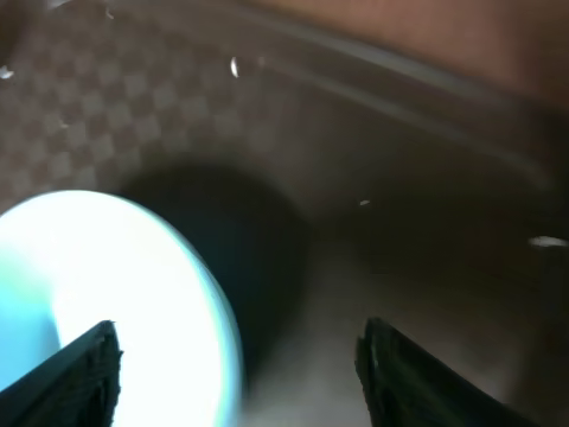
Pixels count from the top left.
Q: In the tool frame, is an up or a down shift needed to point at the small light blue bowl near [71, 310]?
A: Down.
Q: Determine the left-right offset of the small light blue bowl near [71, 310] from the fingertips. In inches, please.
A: Left by 2.6 in.
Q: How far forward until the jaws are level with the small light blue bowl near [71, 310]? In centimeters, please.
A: 5.3 cm.
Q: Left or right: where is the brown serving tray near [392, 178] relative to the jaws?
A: Right.
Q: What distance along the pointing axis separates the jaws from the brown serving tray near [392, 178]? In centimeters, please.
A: 6.8 cm.
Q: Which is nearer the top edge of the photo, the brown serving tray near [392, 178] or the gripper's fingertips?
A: The brown serving tray near [392, 178].
